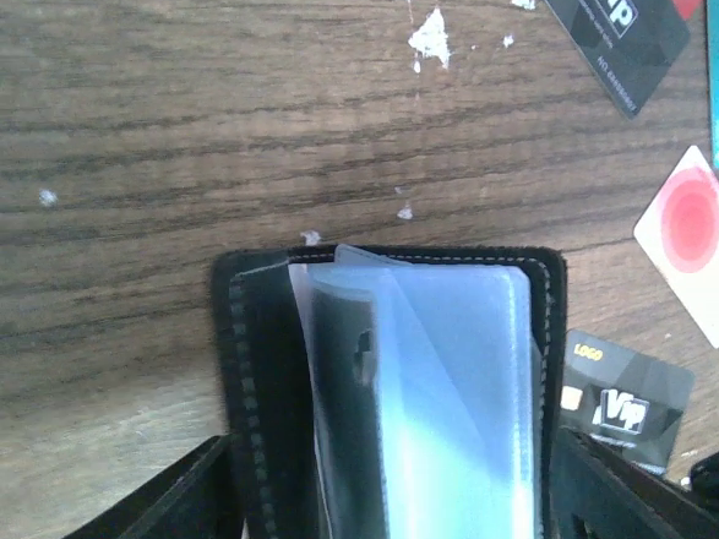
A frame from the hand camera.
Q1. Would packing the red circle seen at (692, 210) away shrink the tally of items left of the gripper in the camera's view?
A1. No

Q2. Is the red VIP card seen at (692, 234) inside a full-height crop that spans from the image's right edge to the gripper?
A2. Yes

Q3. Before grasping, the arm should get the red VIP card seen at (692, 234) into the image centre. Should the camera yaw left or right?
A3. Right

